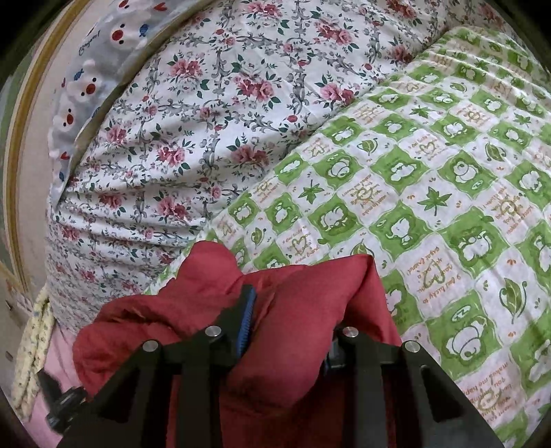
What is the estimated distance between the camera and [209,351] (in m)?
0.07

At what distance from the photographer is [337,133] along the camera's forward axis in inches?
8.81

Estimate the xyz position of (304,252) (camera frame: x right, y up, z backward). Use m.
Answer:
(0.024, -0.016, -0.199)

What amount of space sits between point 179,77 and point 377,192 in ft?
0.96

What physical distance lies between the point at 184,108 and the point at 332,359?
312 mm

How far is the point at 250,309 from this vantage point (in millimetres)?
100

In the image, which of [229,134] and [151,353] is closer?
[151,353]

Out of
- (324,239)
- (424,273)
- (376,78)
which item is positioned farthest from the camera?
(376,78)

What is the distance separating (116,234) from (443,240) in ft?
1.41

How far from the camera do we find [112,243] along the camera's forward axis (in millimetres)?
297

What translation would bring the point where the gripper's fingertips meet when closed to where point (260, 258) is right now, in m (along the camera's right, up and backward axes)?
(-0.023, 0.011, -0.107)

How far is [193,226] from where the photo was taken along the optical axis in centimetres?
31.8

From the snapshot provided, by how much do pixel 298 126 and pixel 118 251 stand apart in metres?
0.37

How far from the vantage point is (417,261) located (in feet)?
0.40

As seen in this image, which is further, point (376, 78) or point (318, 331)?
point (376, 78)

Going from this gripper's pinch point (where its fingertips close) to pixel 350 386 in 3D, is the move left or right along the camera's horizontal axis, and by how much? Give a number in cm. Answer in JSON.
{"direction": "right", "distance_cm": 2.2}

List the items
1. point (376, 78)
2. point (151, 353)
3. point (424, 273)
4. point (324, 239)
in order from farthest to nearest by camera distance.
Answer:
point (376, 78) > point (324, 239) > point (424, 273) > point (151, 353)

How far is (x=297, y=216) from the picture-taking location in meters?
0.22

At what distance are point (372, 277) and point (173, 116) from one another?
0.984ft

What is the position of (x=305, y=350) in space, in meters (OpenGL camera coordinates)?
(0.010, -0.043, -0.071)

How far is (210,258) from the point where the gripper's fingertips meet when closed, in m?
0.12

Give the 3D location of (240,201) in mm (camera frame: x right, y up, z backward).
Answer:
(-52, 46, -279)

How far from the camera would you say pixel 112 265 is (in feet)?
1.05

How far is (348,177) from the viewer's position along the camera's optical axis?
194 millimetres

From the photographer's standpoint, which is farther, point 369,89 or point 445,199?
point 369,89

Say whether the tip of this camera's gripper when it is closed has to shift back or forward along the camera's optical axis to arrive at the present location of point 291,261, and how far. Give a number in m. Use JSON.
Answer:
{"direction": "forward", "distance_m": 0.077}

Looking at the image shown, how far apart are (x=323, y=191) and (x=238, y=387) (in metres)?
0.19
